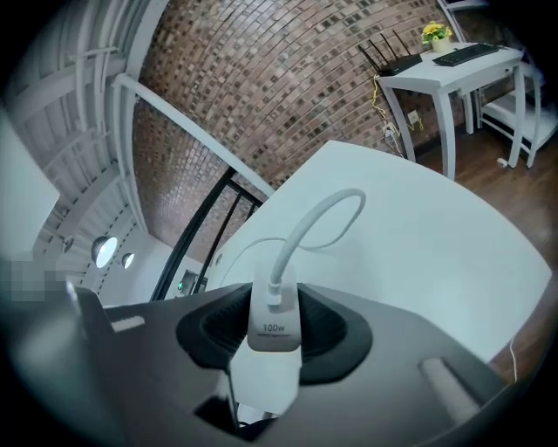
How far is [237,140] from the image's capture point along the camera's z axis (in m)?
1.002

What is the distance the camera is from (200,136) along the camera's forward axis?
33.96 inches

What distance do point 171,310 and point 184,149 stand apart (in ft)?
5.307

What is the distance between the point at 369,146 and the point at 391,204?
3.353ft

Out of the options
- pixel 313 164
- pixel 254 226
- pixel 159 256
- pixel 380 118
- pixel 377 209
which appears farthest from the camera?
pixel 159 256

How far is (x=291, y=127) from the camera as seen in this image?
862mm

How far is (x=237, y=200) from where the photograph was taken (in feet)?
3.854

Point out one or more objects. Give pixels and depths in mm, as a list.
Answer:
- white rectangular plastic charger (272, 336): 73 mm

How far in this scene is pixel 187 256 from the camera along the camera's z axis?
4.560 metres

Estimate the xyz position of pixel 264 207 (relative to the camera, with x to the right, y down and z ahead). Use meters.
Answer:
(-0.052, -0.053, 0.522)

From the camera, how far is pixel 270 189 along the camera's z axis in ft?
3.972

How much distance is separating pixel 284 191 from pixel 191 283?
5.945 metres

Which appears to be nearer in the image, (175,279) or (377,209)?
(377,209)

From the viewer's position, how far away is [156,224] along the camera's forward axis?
2.924 m

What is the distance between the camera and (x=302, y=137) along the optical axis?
90.5cm

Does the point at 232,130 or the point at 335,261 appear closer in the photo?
the point at 335,261

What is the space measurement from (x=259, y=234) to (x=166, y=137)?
1549 millimetres

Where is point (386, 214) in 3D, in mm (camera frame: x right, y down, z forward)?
(155, -9, 156)
